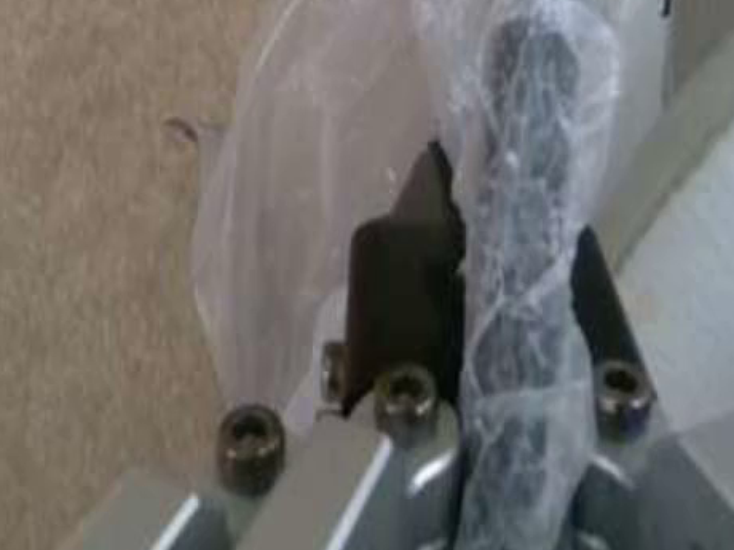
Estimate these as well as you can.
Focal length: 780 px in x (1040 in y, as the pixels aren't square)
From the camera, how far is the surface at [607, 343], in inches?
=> Approximately 4.2 in
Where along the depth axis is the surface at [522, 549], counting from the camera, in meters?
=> Approximately 0.097 m
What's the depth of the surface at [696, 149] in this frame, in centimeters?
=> Approximately 14.3 cm
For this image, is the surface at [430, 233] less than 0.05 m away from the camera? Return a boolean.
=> False
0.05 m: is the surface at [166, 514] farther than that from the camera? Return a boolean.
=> True
